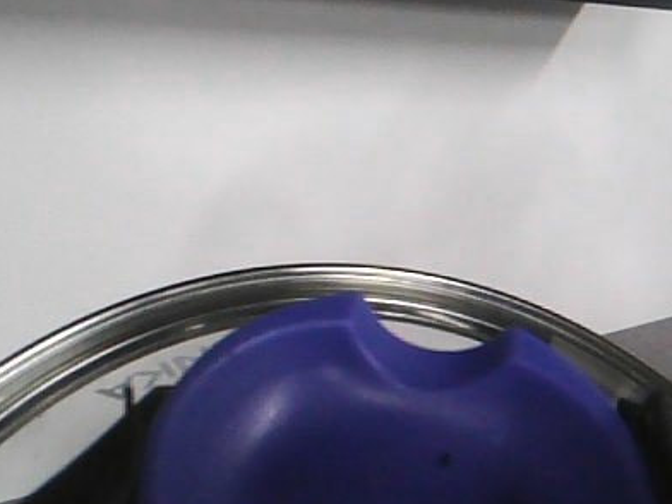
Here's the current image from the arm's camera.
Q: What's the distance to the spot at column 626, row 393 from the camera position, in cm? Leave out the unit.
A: 17.4
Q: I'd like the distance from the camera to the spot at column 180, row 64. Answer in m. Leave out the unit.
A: 0.383
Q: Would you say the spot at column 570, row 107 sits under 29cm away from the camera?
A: nope
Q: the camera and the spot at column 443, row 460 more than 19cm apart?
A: nope
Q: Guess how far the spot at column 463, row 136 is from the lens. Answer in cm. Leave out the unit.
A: 50.4
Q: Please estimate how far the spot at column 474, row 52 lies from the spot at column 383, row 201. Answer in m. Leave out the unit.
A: 0.101
